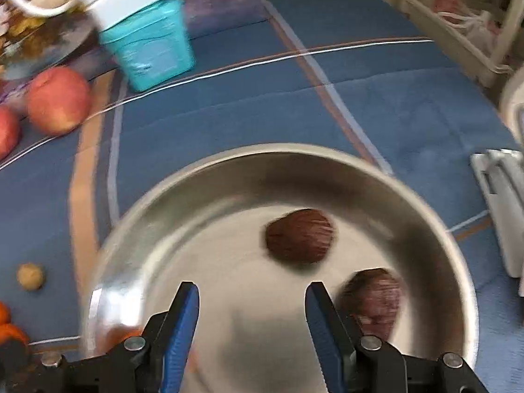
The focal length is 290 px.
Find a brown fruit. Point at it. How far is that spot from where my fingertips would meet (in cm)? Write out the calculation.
Where the fingertips would meet: at (252, 294), depth ≈ 12.9 cm
Brown fruit: at (301, 237), depth ≈ 15.7 cm
Ahead = object depth - fingertip depth = 15.7 - 12.9 = 2.8 cm
Right of the fingertips ≈ 2.7 cm
Down from the fingertips ≈ -2.4 cm
Distance = sqrt(ahead^2 + right^2 + down^2) = sqrt(2.8^2 + 2.7^2 + (-2.4)^2) = 4.6 cm
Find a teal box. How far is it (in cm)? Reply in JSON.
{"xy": [148, 44], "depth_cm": 22.2}
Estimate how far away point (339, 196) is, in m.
0.180
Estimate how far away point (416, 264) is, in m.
0.156
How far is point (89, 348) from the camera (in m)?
0.141
